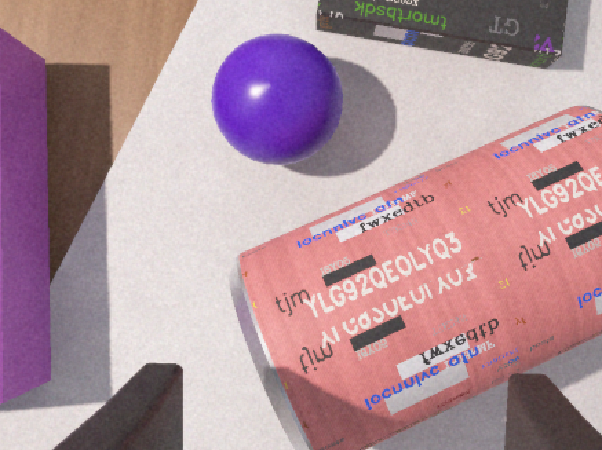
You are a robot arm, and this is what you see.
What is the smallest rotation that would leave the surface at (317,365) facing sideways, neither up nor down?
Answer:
About 86°
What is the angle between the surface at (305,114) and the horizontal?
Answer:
About 37°
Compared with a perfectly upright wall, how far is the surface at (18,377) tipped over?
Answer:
About 0°
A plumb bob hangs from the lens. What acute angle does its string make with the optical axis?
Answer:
About 3°
